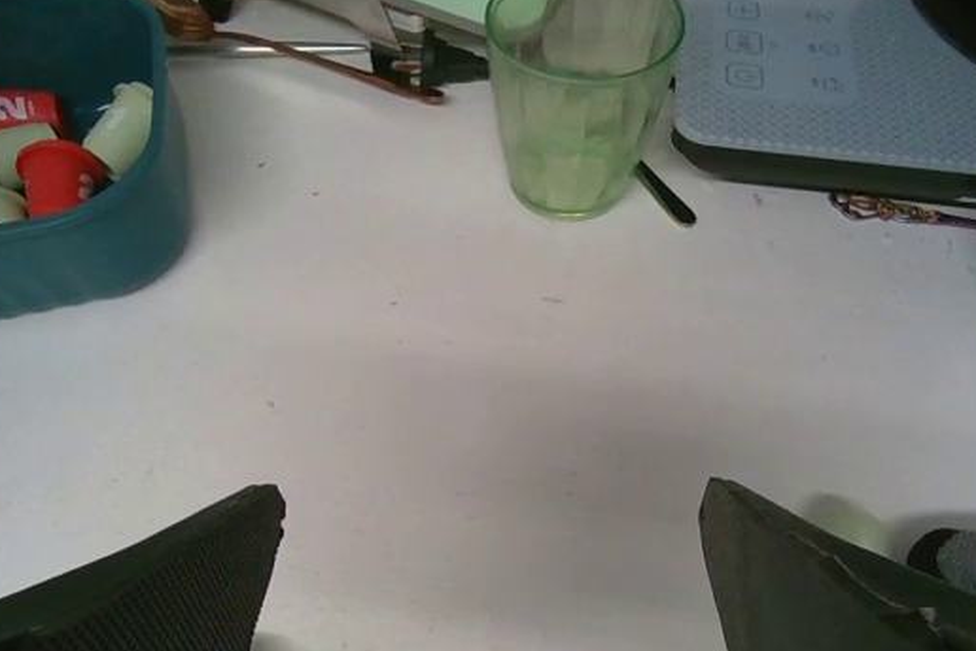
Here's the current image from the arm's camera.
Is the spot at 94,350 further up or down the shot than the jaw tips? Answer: up
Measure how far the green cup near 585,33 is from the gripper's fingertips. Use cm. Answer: 28.7 centimeters
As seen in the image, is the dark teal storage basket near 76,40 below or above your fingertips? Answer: above
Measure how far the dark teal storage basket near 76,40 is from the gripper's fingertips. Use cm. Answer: 37.4 centimeters
